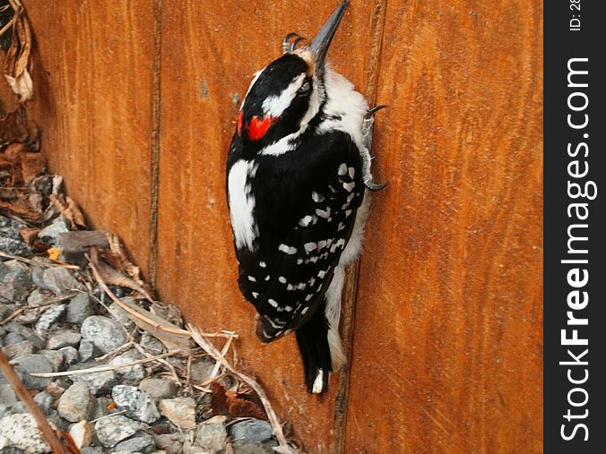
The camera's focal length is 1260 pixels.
Input: Give me the depth of the woodpecker.
(A) 419 mm
(B) 608 mm
(C) 882 mm
Output: B
Input: Tell me how wide the twig @ (105, 367) is.
Output: 3 mm
Input: What does the twig @ (105, 367) measure lengthwise?
(A) 88 mm
(B) 287 mm
(C) 159 mm
(D) 520 mm
Output: A
Input: distance camera the twig @ (105, 367)
(A) 729 mm
(B) 453 mm
Output: A
